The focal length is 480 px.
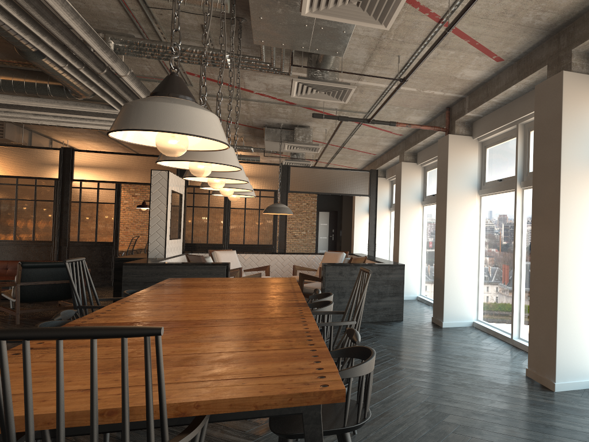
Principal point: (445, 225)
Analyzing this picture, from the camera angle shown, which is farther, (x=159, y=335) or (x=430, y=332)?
(x=430, y=332)

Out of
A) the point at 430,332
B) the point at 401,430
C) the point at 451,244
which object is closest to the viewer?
the point at 401,430

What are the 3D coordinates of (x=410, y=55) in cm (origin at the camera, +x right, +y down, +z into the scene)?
(-37, -175, 491)

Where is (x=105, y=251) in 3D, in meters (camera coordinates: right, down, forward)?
(-7.27, 0.55, 10.21)

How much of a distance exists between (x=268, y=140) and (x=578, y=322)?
6576 millimetres

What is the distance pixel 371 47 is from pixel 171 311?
3.11 metres

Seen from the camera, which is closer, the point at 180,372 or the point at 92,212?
the point at 180,372

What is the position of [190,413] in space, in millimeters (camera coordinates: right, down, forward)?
(-699, 513, 1310)

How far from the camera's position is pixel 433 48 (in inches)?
151

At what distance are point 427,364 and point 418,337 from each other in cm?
123

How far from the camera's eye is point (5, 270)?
8216 millimetres

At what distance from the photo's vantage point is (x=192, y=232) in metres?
10.8

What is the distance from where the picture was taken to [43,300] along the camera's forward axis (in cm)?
638

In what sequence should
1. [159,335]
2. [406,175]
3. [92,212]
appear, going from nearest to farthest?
[159,335] < [406,175] < [92,212]

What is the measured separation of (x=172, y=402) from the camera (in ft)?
4.28

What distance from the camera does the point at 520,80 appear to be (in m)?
4.94

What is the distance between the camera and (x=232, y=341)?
79.7 inches

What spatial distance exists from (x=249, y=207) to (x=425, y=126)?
20.7 ft

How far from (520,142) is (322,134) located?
470 centimetres

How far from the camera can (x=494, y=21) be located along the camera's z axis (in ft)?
13.4

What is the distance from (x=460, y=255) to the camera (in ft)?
21.9

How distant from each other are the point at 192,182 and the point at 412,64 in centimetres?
681
